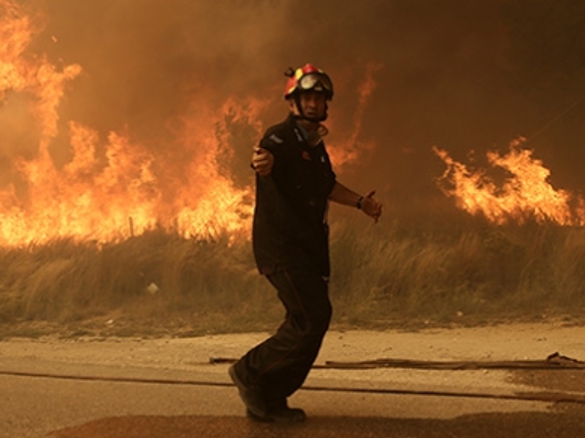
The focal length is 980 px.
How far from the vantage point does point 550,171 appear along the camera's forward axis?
64.9ft

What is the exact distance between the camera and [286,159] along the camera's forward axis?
5.19 m

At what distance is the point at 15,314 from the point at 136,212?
23.3 ft

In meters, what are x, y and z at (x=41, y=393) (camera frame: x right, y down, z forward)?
(-1.72, 1.19, 6.79)

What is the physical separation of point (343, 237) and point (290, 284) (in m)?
9.32

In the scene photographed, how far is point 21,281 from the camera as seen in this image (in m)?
16.1

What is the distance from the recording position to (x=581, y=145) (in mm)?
19832

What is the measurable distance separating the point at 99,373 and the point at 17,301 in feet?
25.6

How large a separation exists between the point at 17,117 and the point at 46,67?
1.62m

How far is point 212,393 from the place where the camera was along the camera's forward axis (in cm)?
644

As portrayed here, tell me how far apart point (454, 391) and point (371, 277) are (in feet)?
24.0

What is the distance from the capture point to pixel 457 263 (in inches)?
541

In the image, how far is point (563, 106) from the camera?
1992 cm

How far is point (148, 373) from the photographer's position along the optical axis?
7.84 m

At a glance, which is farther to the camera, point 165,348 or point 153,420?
point 165,348

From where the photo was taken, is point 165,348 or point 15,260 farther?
point 15,260

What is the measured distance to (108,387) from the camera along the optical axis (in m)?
6.92

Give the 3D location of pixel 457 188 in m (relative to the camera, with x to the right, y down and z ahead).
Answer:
(3.34, -0.63, 19.95)

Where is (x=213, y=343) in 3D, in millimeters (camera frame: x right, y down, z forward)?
(-850, 1344, 10708)

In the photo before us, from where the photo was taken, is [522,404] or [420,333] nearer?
[522,404]

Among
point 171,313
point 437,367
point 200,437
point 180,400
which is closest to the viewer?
point 200,437

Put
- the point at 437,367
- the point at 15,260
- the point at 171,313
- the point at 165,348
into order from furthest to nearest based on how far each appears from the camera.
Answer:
the point at 15,260
the point at 171,313
the point at 165,348
the point at 437,367

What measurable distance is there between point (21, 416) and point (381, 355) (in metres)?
4.09
